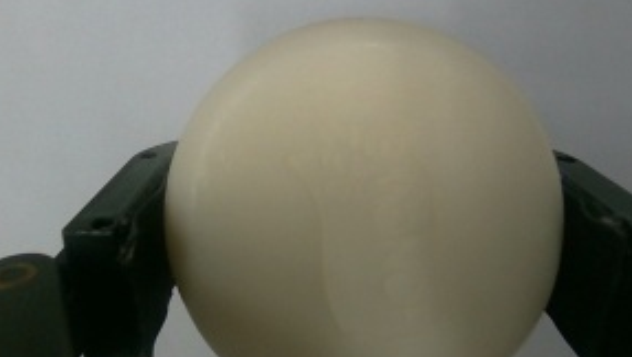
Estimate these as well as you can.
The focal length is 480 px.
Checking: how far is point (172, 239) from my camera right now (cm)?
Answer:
Close to 7.6 centimetres.
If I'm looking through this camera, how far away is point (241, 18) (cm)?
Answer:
Roughly 12.8 centimetres from the viewpoint.
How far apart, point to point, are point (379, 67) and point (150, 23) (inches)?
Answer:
My estimate is 3.4 inches.
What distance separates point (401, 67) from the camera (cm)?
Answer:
The camera is 7.0 centimetres from point (401, 67).
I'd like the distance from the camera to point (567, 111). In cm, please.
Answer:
That's 12.8 centimetres.
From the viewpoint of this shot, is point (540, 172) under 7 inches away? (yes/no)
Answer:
yes
